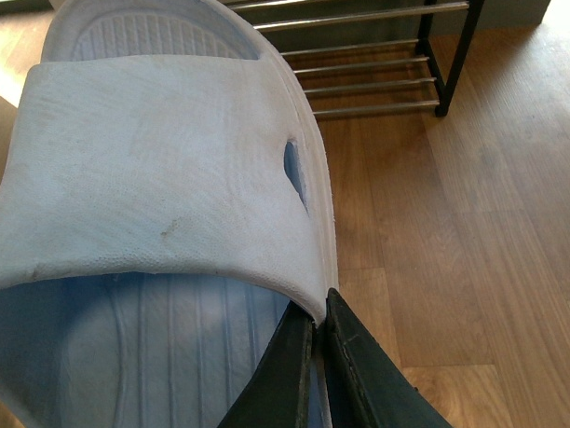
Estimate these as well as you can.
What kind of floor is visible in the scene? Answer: A brown wood-look floor
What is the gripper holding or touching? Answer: The gripper is holding a pale blue slide sandal.
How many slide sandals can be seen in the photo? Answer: There is one slide sandal.
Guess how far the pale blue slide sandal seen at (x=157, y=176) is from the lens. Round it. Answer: Approx. 3 inches
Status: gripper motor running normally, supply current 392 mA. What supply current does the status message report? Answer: 392 mA
